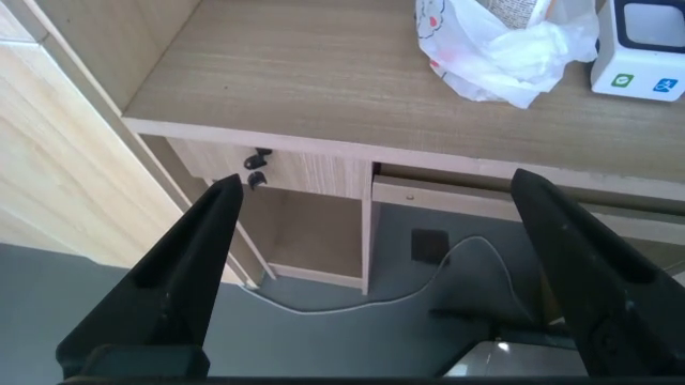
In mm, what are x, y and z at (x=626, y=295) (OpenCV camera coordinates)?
(62, 21, 75)

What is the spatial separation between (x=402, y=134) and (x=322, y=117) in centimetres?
9.3

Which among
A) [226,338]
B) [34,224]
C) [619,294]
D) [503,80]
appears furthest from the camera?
[226,338]

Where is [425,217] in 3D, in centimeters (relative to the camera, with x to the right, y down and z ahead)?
(25.4, 6.1, 106.5)

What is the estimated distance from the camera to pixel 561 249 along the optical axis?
99 millimetres

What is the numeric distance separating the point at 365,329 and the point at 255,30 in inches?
29.00

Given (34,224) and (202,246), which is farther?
(34,224)

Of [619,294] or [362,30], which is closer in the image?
[619,294]

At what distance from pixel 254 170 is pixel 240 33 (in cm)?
19.3

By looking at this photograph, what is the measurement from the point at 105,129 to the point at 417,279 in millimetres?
800

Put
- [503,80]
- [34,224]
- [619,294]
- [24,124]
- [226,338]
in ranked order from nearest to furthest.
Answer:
[619,294], [503,80], [24,124], [34,224], [226,338]

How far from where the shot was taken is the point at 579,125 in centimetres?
38.9

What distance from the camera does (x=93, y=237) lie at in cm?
78.8

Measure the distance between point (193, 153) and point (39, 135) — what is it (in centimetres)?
19.2

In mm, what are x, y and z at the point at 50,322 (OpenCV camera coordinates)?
(-810, 348, 968)

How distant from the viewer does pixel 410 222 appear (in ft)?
3.452

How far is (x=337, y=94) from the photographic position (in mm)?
418

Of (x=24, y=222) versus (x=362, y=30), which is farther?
(x=24, y=222)

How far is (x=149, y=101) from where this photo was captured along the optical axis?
424 mm

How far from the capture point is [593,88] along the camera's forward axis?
1.360 feet

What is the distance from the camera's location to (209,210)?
0.353 ft

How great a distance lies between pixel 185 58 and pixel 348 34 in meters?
0.219

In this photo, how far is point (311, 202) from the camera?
38.15 inches
